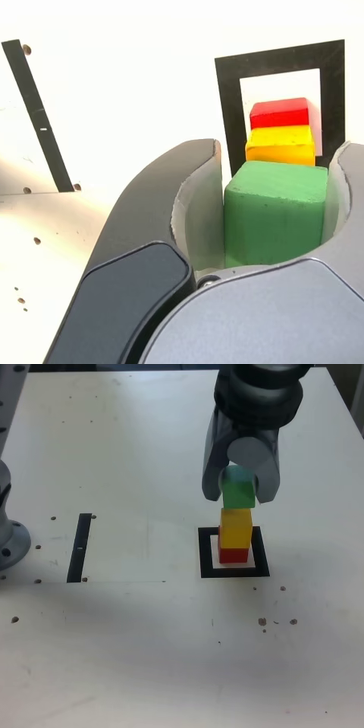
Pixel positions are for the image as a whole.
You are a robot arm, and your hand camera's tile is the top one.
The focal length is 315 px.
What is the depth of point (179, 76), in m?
0.257
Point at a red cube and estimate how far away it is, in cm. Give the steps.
Pixel: (279, 111)
Edges: (250, 115), (308, 111)
Size in pixels = √((308 - 250)² + (115 - 111)²) = 58 px
Physical size ≈ 3.9 cm
Distance from the camera = focal length × physical size / size in pixels = 315 × 3.9 / 58 = 21.2 cm
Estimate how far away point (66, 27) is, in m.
0.259
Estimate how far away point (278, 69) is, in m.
0.240
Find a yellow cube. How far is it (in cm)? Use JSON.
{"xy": [280, 143], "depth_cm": 18.6}
